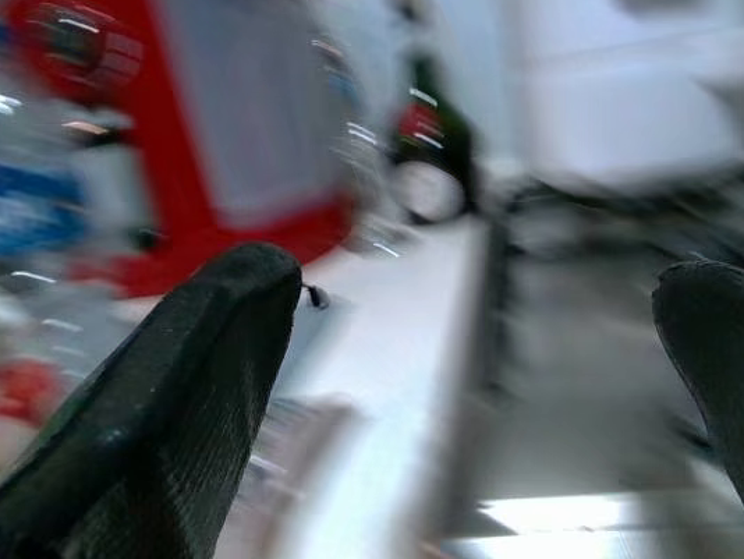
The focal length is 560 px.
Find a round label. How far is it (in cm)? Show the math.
Position in the image: (429, 193)
Edge pixels: (395, 175), (462, 208)
Size in the image = sqrt((462 - 395)^2 + (208 - 175)^2) = 75 px
Real size ≈ 7.2 cm
Distance = focal length * real size / size in the image = 560 * 7.2 / 75 = 53.8 cm
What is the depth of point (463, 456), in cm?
22.6
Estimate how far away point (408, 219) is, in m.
0.559
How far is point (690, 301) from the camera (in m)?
0.091
